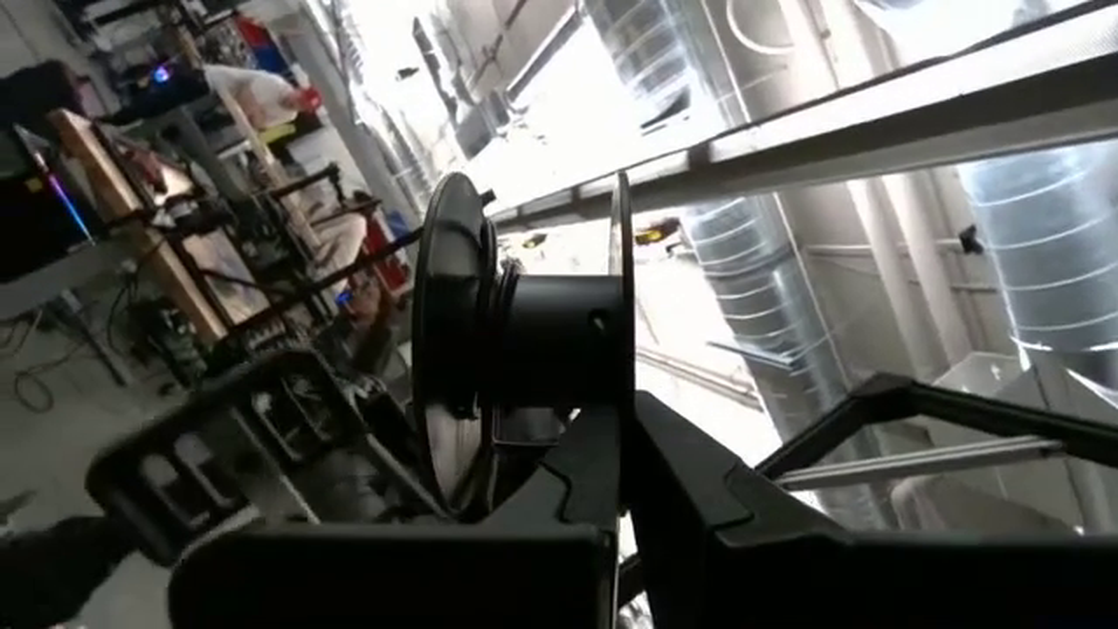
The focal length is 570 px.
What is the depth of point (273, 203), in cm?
292.9
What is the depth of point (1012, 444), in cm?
60.0
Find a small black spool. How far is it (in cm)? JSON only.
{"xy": [521, 338], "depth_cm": 12.3}
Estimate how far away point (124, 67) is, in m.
4.575
